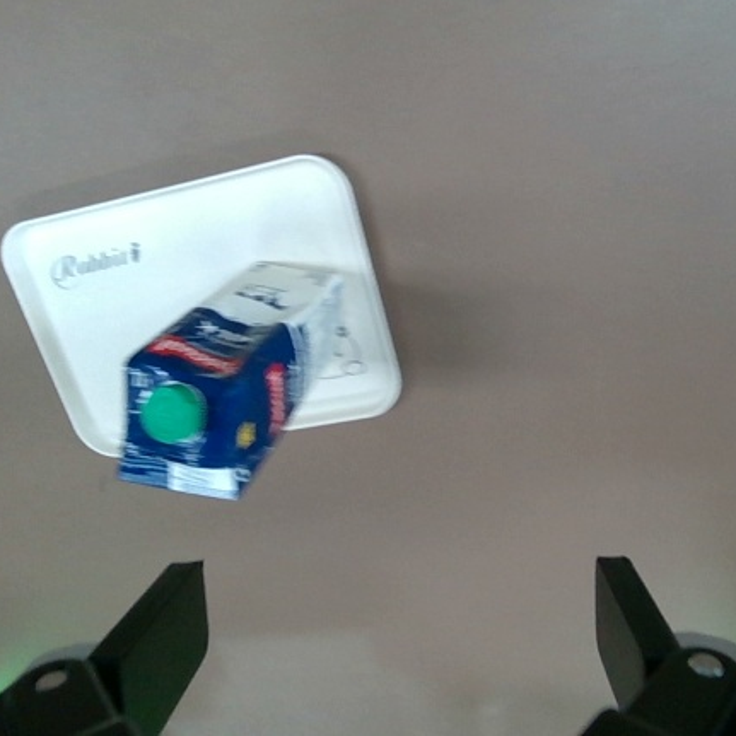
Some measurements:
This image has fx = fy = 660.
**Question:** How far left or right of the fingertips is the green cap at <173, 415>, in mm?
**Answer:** Left by 130 mm

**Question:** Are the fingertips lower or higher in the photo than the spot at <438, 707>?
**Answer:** Higher

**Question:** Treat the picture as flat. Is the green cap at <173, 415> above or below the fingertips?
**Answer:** Above

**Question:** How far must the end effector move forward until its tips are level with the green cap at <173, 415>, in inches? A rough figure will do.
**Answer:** 7 in

